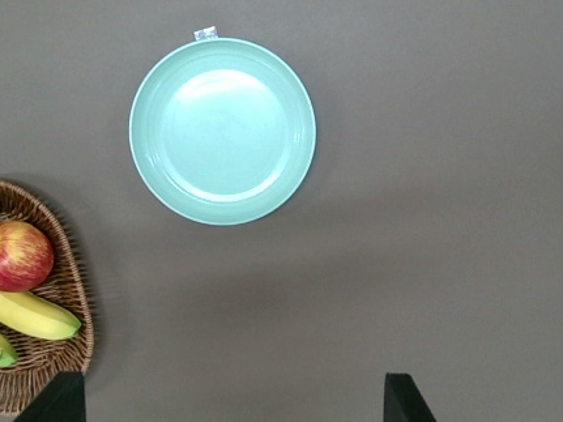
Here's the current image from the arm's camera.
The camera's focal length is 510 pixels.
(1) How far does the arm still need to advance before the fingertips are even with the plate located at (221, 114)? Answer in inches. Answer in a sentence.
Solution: The approach depth from the fingertips to the plate located at (221, 114) is about 15.6 in.
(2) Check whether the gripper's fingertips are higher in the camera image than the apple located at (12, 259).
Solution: No.
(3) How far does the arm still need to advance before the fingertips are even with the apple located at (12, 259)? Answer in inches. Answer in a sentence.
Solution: The approach depth from the fingertips to the apple located at (12, 259) is about 13.5 in.
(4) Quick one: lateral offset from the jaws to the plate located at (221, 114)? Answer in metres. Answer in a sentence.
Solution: Compared with the fingertips, the plate located at (221, 114) sits off to the side by 0.041 m left.
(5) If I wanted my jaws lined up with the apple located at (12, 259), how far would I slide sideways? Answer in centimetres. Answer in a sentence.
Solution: I need to move sideways to line up with the apple located at (12, 259), and the move is 24.9 cm left.
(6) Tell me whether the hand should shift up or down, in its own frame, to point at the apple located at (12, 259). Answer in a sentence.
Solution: In the tool frame, the vertical direction toward the apple located at (12, 259) is down.
